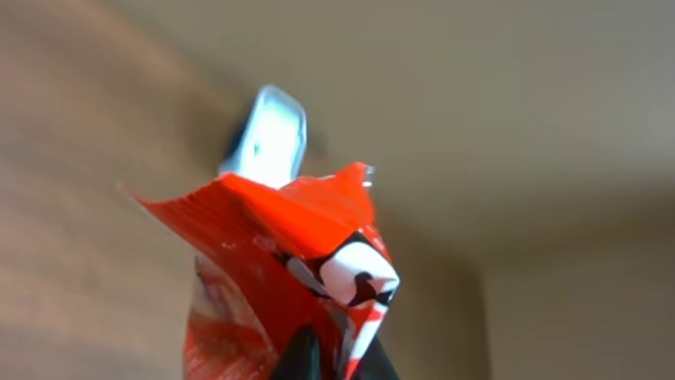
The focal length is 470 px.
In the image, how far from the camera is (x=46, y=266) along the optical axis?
45.3 cm

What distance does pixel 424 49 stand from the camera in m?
0.60

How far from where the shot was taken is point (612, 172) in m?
0.79

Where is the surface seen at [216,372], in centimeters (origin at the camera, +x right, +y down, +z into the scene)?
(-3.3, 4.9, 12.7)

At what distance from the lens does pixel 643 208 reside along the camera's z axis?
34.30 inches

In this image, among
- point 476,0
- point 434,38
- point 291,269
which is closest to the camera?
point 291,269

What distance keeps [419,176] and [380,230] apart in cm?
16.2

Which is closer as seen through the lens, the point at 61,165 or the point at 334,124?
the point at 61,165

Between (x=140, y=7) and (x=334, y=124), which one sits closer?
(x=140, y=7)

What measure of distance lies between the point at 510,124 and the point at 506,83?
8.7 centimetres

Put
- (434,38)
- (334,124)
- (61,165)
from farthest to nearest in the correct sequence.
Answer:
(334,124) > (434,38) > (61,165)

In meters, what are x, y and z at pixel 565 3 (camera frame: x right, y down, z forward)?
(0.266, -0.217, 0.539)

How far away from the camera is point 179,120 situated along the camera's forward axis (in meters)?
0.64

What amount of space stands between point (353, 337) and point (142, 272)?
0.50 meters

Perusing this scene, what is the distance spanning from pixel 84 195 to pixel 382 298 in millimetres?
505

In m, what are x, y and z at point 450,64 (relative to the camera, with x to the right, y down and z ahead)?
(0.149, -0.167, 0.618)

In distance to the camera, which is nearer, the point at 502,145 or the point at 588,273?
the point at 502,145

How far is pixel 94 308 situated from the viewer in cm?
47.3

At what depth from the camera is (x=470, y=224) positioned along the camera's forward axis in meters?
0.94

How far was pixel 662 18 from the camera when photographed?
1.803 ft

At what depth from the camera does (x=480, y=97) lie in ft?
2.18

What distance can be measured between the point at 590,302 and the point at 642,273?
11.8 centimetres

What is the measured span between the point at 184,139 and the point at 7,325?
11.84 inches
